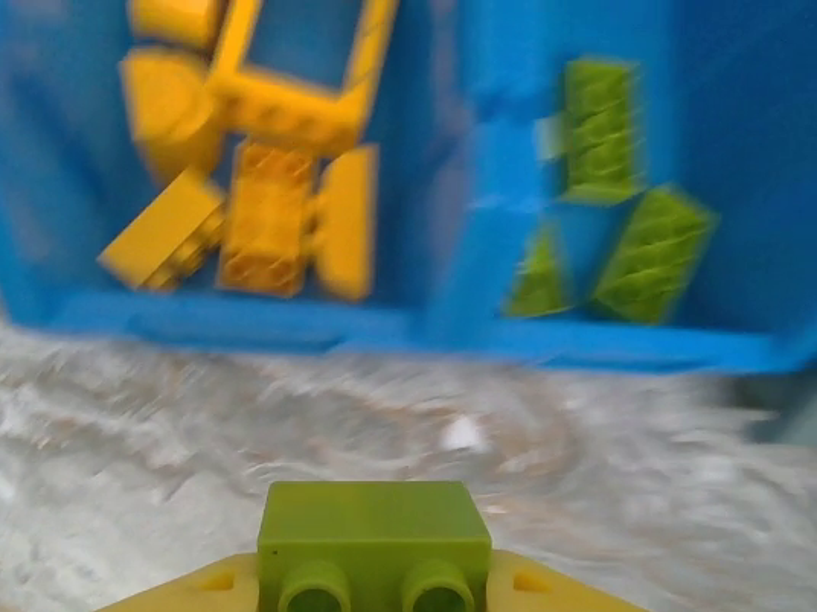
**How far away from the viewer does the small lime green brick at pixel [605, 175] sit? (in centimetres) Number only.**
27.7

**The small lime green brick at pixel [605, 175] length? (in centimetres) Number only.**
6.8

